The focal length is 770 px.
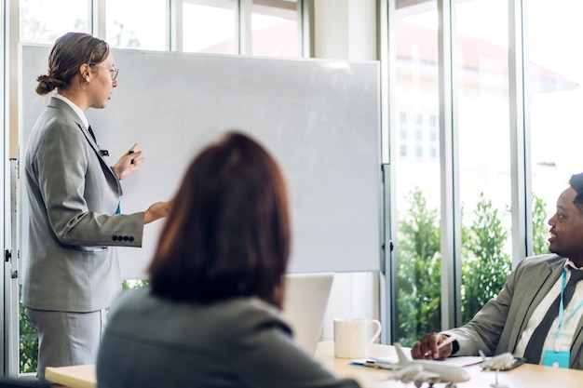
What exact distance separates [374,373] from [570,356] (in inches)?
31.3

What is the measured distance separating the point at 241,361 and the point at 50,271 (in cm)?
165

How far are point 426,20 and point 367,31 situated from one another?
39 centimetres

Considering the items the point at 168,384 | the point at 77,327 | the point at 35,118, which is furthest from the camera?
the point at 35,118

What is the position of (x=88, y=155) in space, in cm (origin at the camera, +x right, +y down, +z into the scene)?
(-68, -13, 254)

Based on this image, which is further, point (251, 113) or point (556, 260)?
point (251, 113)

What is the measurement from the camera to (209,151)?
1083mm

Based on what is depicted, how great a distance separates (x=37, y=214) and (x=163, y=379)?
1.66 meters

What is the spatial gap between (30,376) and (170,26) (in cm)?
209

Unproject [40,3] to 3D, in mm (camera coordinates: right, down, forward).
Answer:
(-1343, -1021, 4098)

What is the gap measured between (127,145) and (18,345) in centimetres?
107

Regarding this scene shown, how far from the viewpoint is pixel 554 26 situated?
389 centimetres

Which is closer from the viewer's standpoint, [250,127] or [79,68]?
[79,68]

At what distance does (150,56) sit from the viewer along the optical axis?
3.73m

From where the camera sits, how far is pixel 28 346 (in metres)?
3.95

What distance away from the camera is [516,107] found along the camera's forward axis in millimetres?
4051

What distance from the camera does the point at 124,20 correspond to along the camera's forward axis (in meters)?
4.34

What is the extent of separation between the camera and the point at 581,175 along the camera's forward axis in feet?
9.19

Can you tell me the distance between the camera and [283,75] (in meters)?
3.97

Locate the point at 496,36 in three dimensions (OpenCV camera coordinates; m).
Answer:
(1.13, -0.87, 4.21)

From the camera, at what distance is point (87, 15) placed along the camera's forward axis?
4.24 metres

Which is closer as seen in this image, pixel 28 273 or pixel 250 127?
pixel 28 273

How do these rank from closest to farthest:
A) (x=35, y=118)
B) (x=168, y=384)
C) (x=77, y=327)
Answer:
(x=168, y=384), (x=77, y=327), (x=35, y=118)
